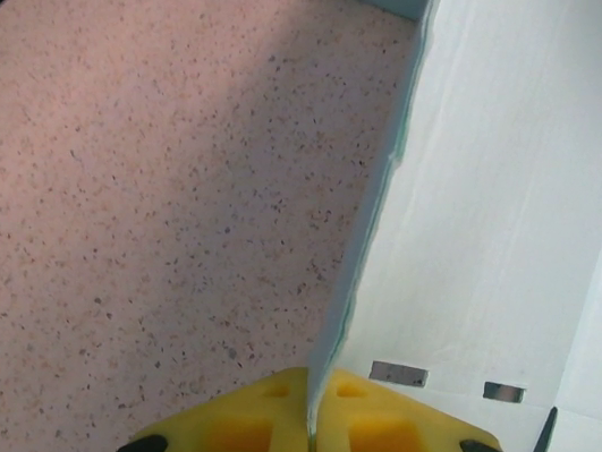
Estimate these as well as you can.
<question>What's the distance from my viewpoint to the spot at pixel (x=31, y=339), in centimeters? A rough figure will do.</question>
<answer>24 cm.</answer>
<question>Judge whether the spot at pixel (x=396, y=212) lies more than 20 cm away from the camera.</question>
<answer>No.</answer>
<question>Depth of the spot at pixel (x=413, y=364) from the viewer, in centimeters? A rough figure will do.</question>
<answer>12 cm.</answer>
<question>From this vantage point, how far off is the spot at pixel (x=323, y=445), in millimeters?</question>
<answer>61 mm.</answer>
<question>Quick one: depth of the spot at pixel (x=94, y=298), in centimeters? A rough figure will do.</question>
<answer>24 cm.</answer>
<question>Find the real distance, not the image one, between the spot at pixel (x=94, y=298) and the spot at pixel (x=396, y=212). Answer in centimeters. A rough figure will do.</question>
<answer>19 cm.</answer>
